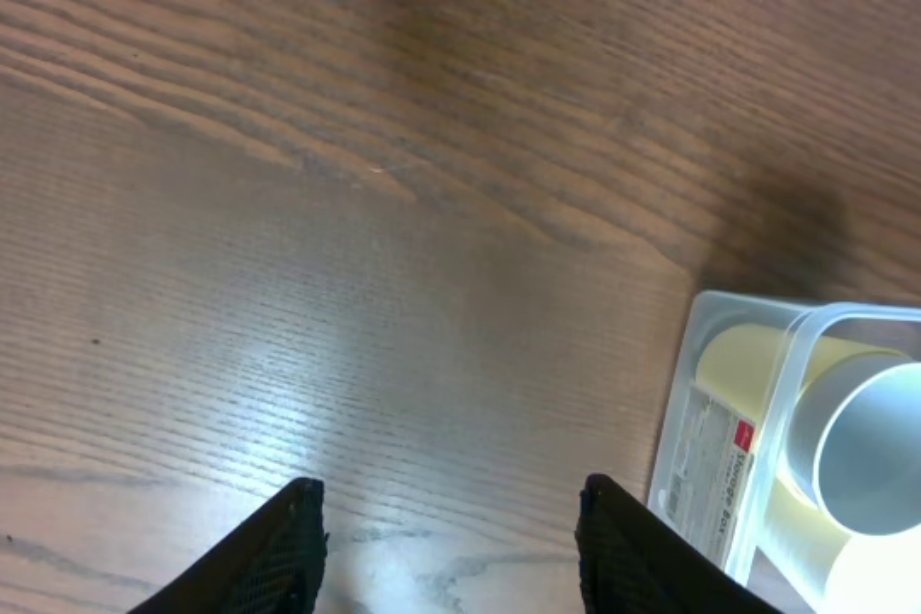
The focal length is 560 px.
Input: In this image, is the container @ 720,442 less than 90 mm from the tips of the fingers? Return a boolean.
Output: False
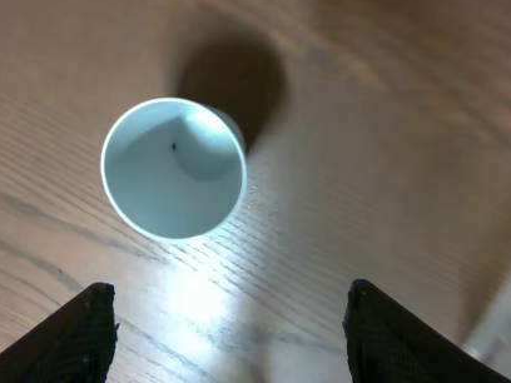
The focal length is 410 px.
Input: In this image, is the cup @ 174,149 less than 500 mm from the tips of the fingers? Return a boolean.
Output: True
